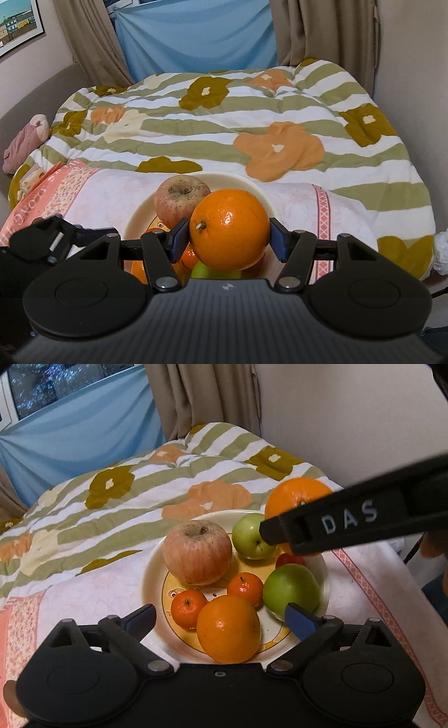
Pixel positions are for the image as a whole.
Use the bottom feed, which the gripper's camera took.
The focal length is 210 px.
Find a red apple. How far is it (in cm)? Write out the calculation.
Location: (197, 551)
Endpoints: (165, 563), (231, 542)
Apparent size = √((231 - 165)² + (563 - 542)²) = 69 px
True size ≈ 6.8 cm
Depth = focal length · true size / apparent size = 210 · 6.8 / 69 = 20.7 cm
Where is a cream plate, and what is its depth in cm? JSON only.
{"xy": [152, 571], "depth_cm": 23.1}
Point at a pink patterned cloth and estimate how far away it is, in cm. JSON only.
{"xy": [92, 596], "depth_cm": 24.7}
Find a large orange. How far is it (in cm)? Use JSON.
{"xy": [228, 630], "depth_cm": 15.2}
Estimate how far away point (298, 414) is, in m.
0.831
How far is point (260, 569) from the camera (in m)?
0.241
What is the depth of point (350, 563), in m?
0.235
